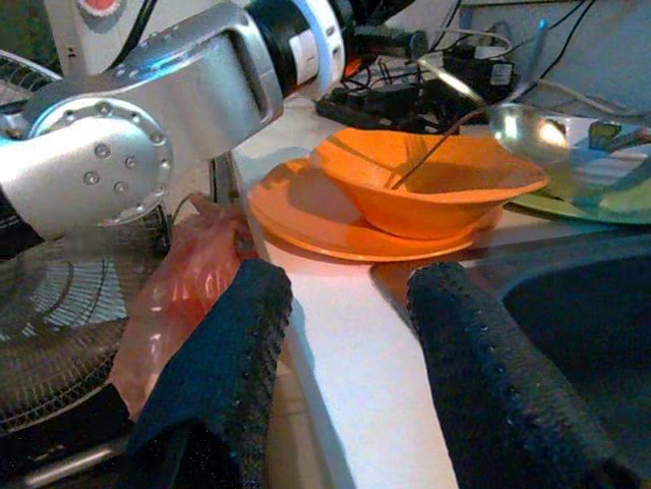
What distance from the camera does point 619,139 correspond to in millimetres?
313

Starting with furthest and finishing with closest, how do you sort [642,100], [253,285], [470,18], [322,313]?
[470,18], [642,100], [322,313], [253,285]

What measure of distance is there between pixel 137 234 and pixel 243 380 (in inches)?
22.79

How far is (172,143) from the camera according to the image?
7.40 inches

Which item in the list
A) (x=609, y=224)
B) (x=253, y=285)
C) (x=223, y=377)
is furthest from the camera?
(x=609, y=224)

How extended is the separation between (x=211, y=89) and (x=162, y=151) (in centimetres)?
3.6

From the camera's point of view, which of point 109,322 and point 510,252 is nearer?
point 510,252

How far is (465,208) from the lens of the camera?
0.915ft

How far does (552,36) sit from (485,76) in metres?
0.116

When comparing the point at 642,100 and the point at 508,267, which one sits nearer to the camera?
the point at 508,267

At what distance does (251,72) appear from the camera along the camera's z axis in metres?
0.195

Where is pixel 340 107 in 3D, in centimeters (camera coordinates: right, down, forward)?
(3.3, -24.6, 76.4)

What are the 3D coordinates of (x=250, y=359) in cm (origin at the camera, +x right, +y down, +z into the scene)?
(-1.2, 2.0, 6.7)

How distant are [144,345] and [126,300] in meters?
0.097

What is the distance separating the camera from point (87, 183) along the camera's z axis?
172mm

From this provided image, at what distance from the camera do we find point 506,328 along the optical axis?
7.1cm

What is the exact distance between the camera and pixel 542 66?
703 millimetres

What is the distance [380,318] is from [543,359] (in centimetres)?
19.0

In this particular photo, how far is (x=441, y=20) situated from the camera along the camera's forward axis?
89.0 centimetres

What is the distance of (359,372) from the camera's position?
0.215m

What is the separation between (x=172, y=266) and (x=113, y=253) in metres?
0.114

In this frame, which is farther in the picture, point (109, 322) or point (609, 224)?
point (109, 322)

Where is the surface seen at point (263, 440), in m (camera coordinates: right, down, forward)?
(-0.010, 0.035, 0.071)
